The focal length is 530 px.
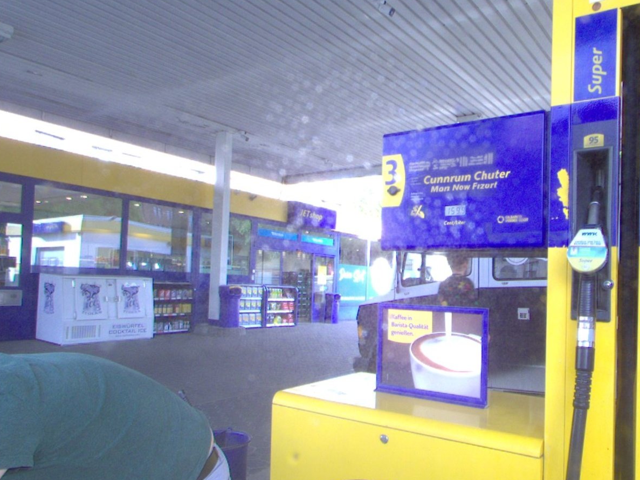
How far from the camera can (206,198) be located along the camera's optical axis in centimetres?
1339

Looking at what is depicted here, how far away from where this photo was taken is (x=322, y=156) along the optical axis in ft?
48.6

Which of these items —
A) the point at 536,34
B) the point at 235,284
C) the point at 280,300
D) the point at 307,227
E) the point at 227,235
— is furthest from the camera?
the point at 307,227

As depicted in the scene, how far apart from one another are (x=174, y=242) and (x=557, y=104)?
17946mm

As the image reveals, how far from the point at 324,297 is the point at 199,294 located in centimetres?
498

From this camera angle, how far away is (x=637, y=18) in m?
1.08

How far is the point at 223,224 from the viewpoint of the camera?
42.0 feet

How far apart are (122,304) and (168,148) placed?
17.1ft

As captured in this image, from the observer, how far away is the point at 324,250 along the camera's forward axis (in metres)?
17.1

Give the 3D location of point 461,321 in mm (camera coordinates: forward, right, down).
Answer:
(4657, 1283, 706)

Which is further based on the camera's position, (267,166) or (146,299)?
(267,166)

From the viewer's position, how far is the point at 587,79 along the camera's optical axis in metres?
1.12

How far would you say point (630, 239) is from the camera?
104cm

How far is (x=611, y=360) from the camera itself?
457cm

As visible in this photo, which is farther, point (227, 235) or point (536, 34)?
point (227, 235)

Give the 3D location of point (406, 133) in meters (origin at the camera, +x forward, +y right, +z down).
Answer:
(1.45, 0.24, -0.28)

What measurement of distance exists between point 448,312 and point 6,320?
8.58 meters

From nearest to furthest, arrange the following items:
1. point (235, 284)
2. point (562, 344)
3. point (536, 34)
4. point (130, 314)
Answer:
point (536, 34), point (562, 344), point (130, 314), point (235, 284)

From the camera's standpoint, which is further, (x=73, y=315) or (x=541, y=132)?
(x=73, y=315)

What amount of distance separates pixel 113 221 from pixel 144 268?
5219mm

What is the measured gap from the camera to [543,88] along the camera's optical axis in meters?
1.16

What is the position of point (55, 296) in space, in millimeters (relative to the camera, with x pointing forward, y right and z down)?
(9984, -4702, 1000)

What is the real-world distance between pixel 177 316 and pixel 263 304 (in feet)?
7.90
